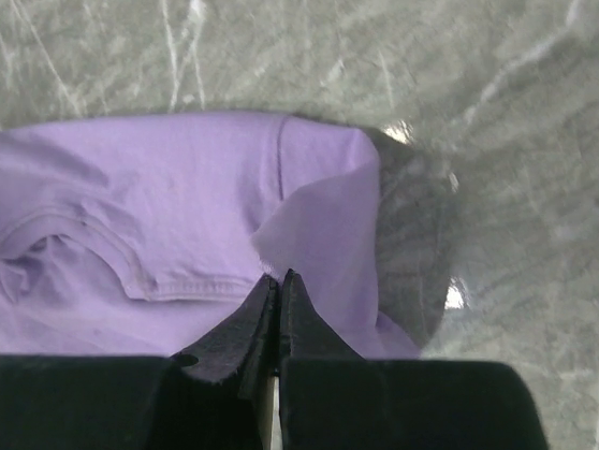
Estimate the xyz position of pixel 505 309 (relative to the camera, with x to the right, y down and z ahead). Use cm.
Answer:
(10.1, 4.2, 20.6)

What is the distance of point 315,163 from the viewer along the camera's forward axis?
0.23 metres

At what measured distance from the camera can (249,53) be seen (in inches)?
9.75

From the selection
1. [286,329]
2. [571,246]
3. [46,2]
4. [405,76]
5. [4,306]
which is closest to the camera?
[286,329]

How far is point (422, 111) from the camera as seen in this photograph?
207 millimetres

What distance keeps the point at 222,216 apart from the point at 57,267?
0.20m

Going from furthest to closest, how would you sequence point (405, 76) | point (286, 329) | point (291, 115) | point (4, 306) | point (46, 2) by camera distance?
point (4, 306) > point (46, 2) > point (291, 115) > point (405, 76) > point (286, 329)

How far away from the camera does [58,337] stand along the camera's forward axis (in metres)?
0.39

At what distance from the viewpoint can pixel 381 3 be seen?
206 millimetres

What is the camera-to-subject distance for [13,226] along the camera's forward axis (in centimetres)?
37.4

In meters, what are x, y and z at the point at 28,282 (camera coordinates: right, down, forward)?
(-0.252, 0.054, 0.387)

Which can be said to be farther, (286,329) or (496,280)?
(496,280)

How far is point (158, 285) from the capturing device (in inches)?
11.97

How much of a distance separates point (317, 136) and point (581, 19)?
0.413 ft

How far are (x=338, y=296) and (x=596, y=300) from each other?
115mm

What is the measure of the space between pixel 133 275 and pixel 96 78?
151mm

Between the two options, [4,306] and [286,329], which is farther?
[4,306]

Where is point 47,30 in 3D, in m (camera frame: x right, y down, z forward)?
(-0.201, -0.155, 0.334)

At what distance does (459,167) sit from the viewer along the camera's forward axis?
20.3cm

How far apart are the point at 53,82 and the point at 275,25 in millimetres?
217

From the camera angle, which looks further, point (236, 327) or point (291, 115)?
point (291, 115)

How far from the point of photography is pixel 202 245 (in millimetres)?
285

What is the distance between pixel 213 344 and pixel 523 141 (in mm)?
168
